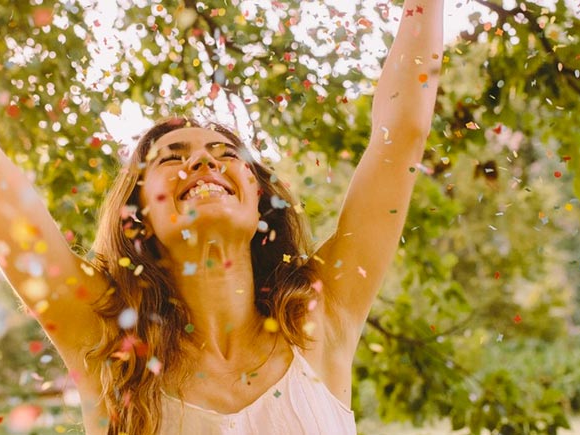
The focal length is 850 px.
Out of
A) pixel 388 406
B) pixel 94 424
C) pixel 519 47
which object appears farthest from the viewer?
pixel 388 406

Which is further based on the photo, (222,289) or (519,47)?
(519,47)

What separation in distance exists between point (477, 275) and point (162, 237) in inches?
593

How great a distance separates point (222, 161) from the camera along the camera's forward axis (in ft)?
7.66

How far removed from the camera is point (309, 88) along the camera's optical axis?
421 cm

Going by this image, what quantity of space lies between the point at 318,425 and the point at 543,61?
243 cm

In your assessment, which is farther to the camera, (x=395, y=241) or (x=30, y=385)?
(x=30, y=385)

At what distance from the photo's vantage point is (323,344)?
2.28 metres

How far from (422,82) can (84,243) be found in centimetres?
246

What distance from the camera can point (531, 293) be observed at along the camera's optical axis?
19271mm

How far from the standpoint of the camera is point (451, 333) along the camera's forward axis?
204 inches

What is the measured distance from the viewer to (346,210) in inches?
95.8

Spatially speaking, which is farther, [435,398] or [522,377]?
[522,377]

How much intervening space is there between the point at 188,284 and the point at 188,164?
0.33m

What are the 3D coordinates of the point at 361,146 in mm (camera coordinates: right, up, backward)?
(361, 361, -4370)

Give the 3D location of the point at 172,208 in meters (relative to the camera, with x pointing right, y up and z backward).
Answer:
(-0.31, 0.02, -2.24)

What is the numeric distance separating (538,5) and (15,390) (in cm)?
376

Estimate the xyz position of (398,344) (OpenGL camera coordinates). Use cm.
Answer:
(60, -70, -476)

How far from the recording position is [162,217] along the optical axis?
226cm

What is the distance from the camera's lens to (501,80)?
4.01 m

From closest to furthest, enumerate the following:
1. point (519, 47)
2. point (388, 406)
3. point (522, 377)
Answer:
point (519, 47)
point (388, 406)
point (522, 377)

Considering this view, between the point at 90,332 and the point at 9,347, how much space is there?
13.3 metres

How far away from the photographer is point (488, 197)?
12353 mm
